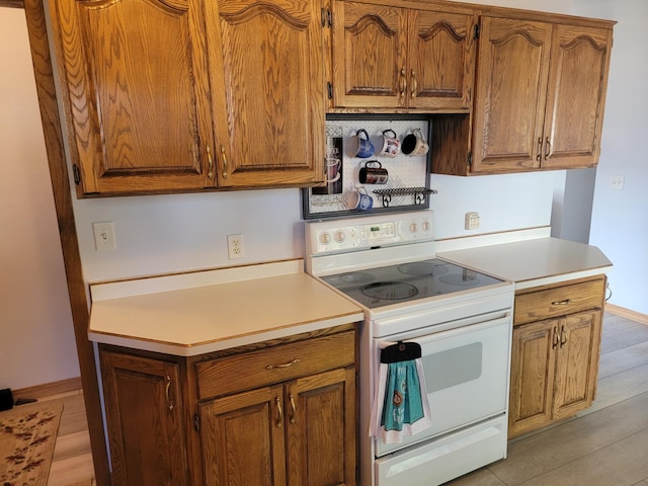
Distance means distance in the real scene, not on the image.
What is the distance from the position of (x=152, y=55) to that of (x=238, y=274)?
993mm

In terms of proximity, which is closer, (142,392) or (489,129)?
(142,392)

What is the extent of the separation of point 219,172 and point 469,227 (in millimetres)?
1578

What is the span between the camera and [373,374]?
1.73 meters

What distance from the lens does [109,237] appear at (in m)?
1.85

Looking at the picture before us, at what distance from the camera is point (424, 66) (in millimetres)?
1941

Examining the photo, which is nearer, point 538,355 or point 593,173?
point 538,355

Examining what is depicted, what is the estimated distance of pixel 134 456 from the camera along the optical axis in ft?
5.47

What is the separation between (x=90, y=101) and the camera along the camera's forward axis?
1.44 m

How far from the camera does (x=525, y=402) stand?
7.25 ft

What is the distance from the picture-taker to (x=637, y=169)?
355 centimetres

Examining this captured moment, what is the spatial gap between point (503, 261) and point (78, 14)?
2128mm

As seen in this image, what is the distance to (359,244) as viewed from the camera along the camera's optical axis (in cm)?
220

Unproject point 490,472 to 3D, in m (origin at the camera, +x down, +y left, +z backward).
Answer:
(1.09, -0.79, -2.11)

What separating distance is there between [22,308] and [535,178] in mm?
3249

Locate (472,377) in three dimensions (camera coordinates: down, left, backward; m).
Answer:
(0.59, -0.65, -1.94)

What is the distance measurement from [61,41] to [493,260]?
2.11 metres

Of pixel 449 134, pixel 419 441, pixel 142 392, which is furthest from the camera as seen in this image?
pixel 449 134

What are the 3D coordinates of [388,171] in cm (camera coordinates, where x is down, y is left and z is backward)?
(-37, -33, -230)

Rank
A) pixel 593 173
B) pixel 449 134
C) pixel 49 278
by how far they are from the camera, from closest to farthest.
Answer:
pixel 449 134, pixel 49 278, pixel 593 173

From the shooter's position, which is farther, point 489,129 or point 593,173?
point 593,173

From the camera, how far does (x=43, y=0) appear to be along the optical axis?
1600 mm

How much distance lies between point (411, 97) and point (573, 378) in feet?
5.54
